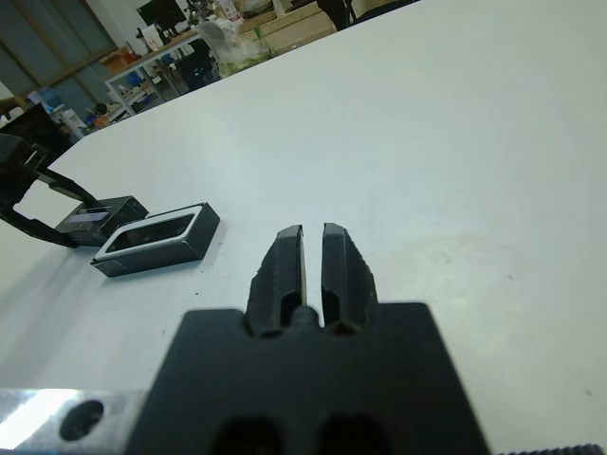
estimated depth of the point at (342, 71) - 38.7 centimeters
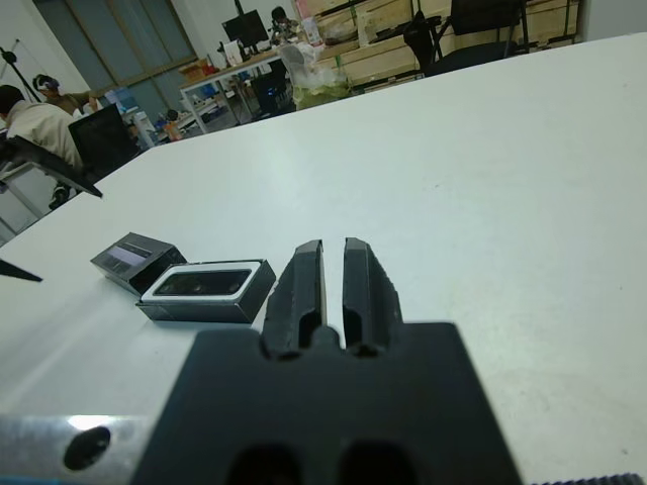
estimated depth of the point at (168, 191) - 49.7 centimeters
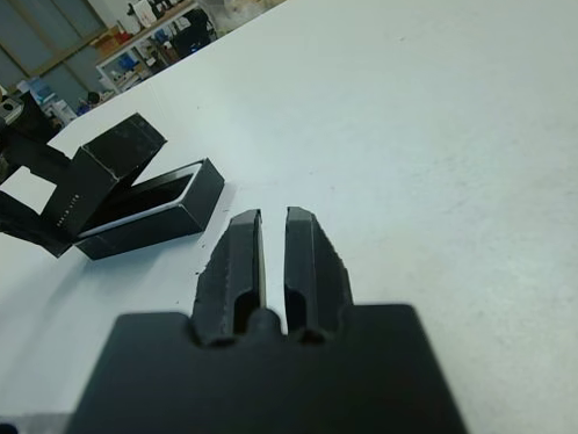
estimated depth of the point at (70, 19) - 348.6 centimeters
